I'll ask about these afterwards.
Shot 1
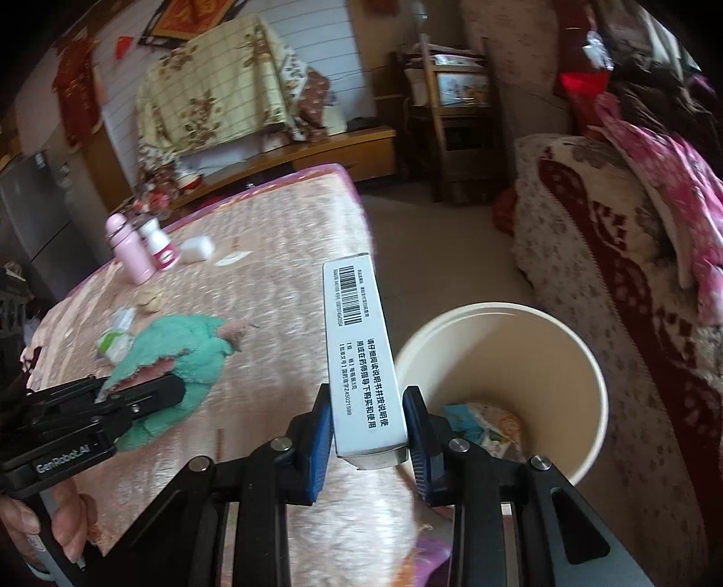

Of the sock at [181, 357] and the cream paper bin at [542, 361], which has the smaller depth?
the sock
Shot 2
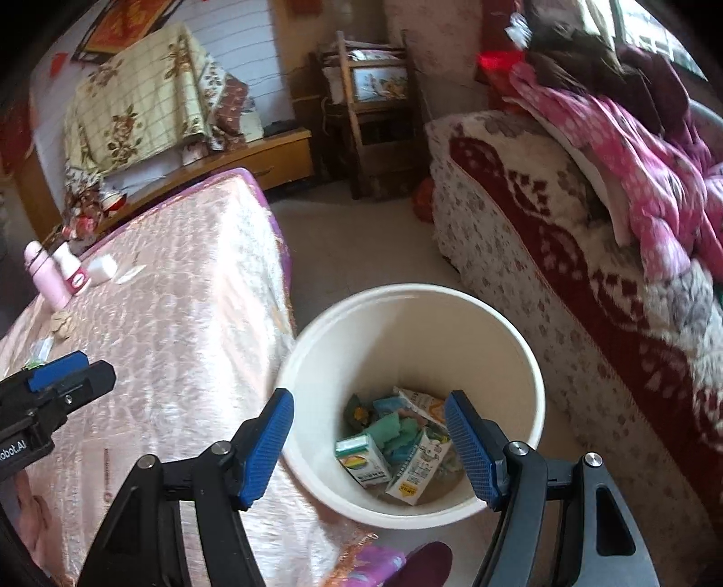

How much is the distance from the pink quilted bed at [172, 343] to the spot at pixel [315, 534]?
7.9in
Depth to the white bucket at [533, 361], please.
9.3in
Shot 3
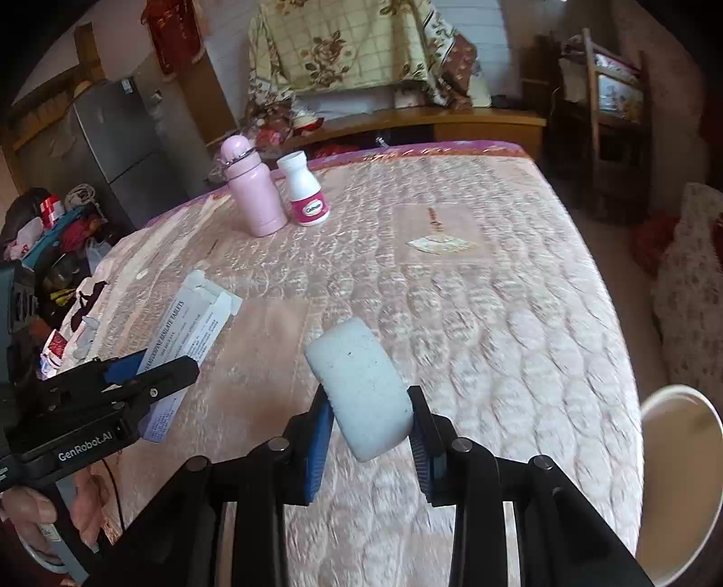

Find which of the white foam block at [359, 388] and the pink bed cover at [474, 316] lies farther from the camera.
the pink bed cover
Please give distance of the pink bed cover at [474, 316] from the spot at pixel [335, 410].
6.5in
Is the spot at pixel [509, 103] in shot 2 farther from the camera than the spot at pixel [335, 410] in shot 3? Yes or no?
yes
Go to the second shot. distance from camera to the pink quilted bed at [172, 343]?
7.9in
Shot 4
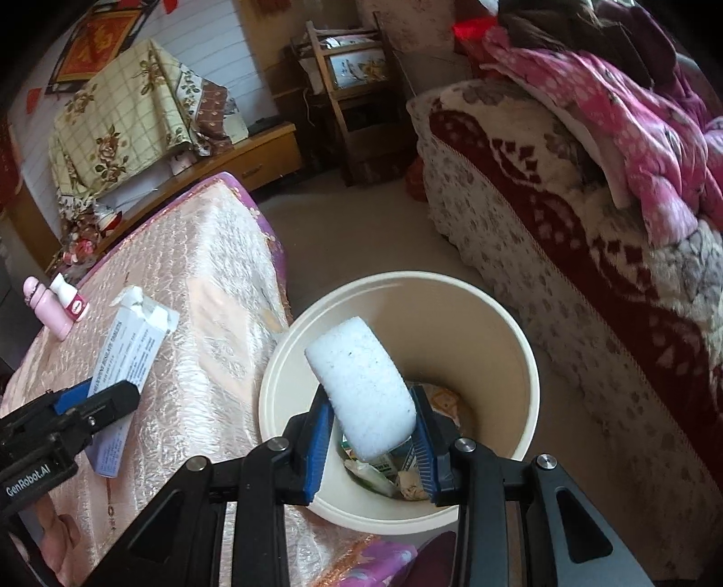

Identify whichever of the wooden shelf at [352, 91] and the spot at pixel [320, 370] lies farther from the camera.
the wooden shelf at [352, 91]
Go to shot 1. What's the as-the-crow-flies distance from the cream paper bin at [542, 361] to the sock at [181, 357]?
16.3in
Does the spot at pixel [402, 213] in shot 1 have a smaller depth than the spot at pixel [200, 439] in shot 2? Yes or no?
no
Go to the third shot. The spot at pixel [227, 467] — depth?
2.6in
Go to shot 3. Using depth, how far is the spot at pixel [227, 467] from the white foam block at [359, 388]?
2.2in
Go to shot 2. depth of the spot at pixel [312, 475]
8.1in
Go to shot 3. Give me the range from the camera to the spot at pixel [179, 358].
5.6in
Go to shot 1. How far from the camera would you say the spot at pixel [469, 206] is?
49.5in
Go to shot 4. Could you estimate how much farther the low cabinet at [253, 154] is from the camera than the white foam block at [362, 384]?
39.9in
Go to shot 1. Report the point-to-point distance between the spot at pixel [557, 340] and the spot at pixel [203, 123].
72.2in
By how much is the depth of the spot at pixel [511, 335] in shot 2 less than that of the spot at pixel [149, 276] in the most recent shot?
1.9in
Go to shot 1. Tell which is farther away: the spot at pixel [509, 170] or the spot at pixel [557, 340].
the spot at pixel [509, 170]
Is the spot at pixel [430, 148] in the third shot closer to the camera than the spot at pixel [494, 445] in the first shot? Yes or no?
no
